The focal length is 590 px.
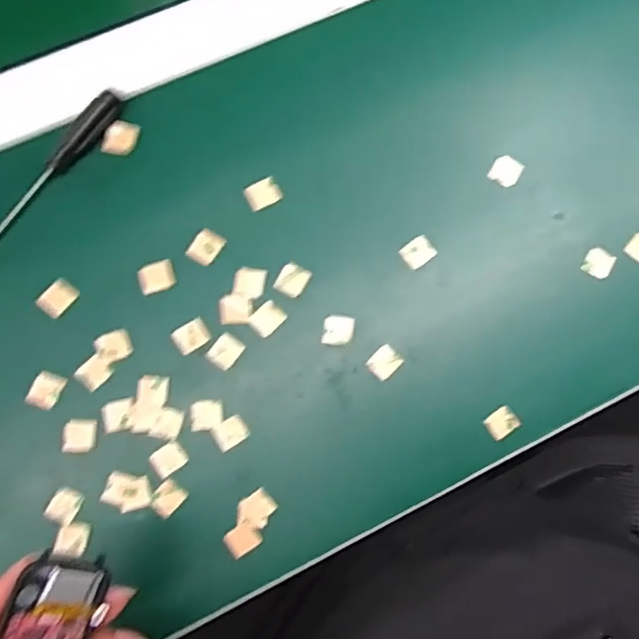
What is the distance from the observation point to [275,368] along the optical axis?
0.362 m

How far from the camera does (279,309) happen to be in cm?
36.6

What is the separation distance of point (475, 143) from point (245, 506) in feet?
1.052

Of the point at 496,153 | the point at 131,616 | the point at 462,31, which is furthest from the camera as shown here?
the point at 496,153

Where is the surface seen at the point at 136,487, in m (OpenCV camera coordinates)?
(-0.099, 0.096, 0.364)

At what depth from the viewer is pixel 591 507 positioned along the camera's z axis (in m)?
0.383

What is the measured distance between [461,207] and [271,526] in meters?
0.282

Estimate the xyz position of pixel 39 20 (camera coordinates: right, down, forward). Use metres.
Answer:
(-0.340, -0.379, 0.827)

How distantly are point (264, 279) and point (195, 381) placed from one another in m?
0.072

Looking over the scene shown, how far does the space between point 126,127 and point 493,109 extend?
10.61 inches

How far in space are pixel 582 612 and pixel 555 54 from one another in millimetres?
403

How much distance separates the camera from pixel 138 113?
1.258ft

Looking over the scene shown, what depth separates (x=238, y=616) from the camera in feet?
1.650

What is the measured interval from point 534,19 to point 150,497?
430mm

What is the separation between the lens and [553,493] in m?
0.401

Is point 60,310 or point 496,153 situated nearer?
point 60,310

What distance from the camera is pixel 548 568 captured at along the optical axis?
1.038 feet

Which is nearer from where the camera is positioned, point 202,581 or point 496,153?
point 202,581

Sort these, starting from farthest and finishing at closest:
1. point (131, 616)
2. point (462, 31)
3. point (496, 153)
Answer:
point (496, 153)
point (462, 31)
point (131, 616)

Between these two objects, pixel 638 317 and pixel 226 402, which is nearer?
pixel 226 402

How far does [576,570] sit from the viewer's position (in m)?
0.312

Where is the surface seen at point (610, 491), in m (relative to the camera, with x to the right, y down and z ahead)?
(0.208, 0.123, 0.385)

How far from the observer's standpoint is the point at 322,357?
14.16 inches
